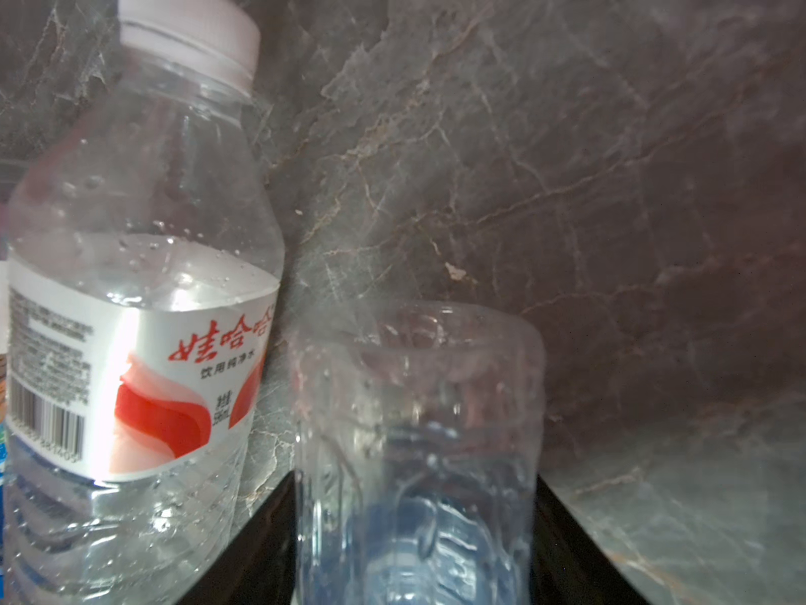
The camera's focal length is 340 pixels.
- How far ahead of your fingertips is the bottle at pixel 148,246, counting only the way the gripper faces?
- 1.9 cm.
- wrist cam says up or down from the tool axis for the bottle at pixel 148,246?
- Move the hand up.
- How much do the fingers need to go left or right to get in line with the bottle at pixel 148,246?
- For the bottle at pixel 148,246: 6.2 cm to the left.
